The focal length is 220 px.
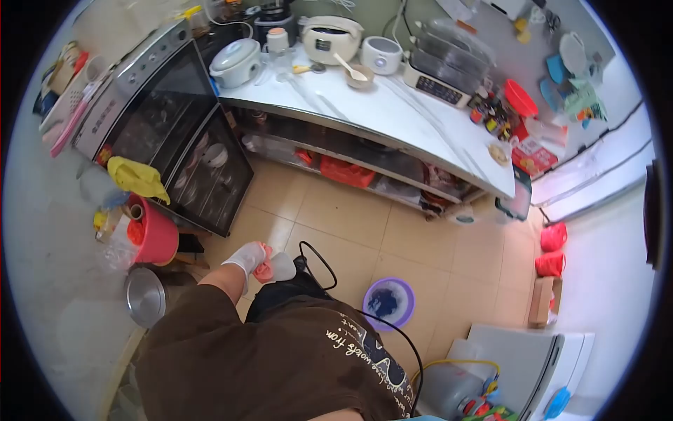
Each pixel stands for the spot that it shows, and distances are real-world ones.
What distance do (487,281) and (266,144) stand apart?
198.3cm

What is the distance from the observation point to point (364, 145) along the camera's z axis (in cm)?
107.8

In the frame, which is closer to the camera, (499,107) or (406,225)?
(499,107)

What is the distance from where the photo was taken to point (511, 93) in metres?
0.632

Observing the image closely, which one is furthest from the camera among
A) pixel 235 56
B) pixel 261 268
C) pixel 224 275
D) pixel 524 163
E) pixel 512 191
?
pixel 524 163

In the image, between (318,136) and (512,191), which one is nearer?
(512,191)

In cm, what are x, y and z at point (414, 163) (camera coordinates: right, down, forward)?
(45.1, -28.2, 110.2)

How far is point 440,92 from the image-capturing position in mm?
800

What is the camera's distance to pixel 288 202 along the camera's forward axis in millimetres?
1471

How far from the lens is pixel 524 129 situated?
68.9 centimetres

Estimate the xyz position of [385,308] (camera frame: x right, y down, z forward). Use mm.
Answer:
(334, 603, 1265)

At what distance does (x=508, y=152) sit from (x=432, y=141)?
447mm

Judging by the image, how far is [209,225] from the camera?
1.158 m

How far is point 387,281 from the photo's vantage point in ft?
4.255

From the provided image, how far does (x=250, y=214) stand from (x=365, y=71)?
116.3 cm

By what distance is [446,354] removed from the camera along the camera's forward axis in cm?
116.0

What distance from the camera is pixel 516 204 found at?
837mm

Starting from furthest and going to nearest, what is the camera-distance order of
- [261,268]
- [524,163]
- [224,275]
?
[524,163] → [261,268] → [224,275]

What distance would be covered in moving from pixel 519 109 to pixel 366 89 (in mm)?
796

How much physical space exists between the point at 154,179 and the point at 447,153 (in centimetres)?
108.0

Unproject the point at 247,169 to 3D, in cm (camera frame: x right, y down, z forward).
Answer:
(-58.8, -31.2, 137.6)

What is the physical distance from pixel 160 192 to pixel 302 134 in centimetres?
78.5

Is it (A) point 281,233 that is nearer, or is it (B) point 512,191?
(B) point 512,191
